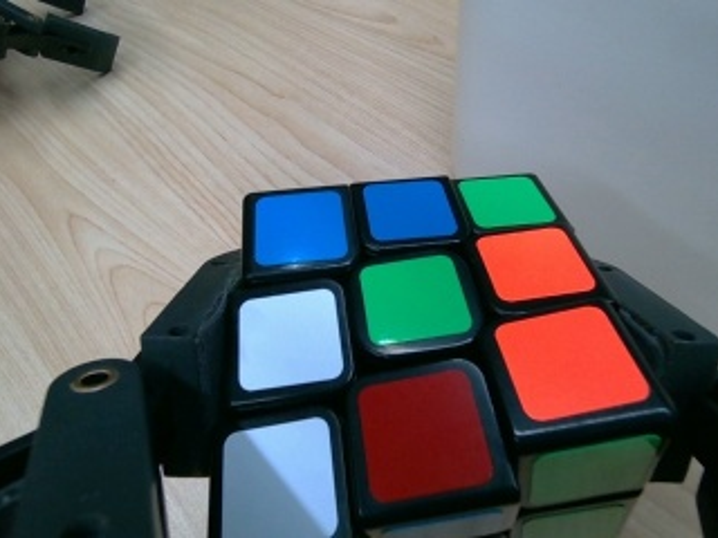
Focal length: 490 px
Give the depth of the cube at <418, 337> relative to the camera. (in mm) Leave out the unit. 75
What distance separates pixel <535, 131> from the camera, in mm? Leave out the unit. 150
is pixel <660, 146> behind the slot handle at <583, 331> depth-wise Not found
